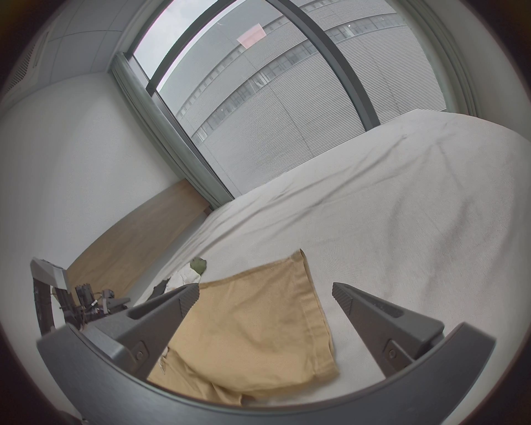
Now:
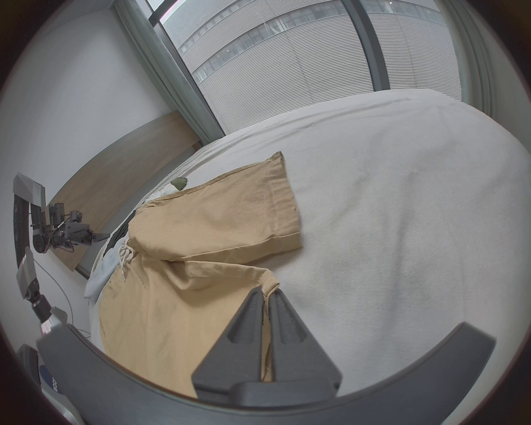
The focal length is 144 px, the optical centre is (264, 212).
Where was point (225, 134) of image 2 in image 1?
[233, 196]
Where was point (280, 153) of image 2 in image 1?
[300, 252]
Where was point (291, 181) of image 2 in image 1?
[318, 293]
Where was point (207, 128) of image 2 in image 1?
[215, 193]
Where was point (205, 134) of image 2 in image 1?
[214, 199]
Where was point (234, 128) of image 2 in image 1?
[241, 191]
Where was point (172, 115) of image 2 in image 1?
[181, 183]
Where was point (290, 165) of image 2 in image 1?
[313, 268]
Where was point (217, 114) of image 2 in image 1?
[223, 179]
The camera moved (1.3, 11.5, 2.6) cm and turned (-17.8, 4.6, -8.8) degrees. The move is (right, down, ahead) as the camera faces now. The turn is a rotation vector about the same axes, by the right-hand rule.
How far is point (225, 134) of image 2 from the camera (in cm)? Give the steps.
Match in image 1: (233, 196)
Lens distortion: too large to triangulate
Depth: about 126.2 cm
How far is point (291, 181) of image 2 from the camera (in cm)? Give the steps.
Match in image 1: (318, 293)
Lens distortion: too large to triangulate
Depth: about 20.6 cm
